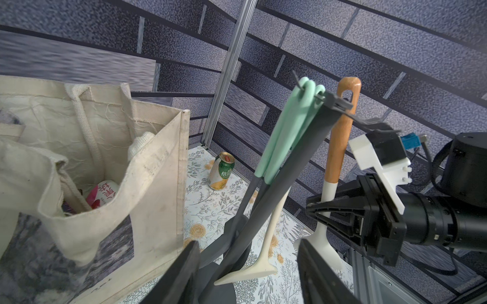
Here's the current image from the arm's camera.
Q: From the hand camera, give the bag at 82,258's vertical offset from the gripper centerline.
A: Down by 34 mm.
Q: How much left-right adjustment before the fingers are lined up with the bag at 82,258?
A: Left by 121 mm.
